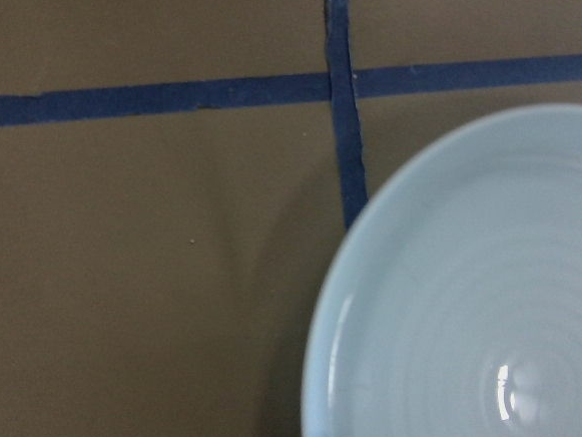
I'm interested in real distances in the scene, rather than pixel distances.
How far is pixel (234, 72) located from pixel (562, 420)? Round it.

approx 0.17 meters

Estimate depth: pixel (562, 420). Round it.

Roughly 0.16 meters.

How far away does pixel (533, 42) sit from the point where this was shot? Round it.

I'd estimate 0.18 meters.

How far away from the viewer does pixel (113, 185) sit? Round it.

It's about 0.15 meters away.

What's the camera's distance to pixel (15, 65)? Round it.

Roughly 0.15 meters from the viewpoint.

Judging from the image, how far is pixel (113, 185) from pixel (502, 248)? Round it.

0.13 meters

Could you estimate how far pixel (234, 72) is from the camera? Round it.

I'd estimate 0.16 meters.

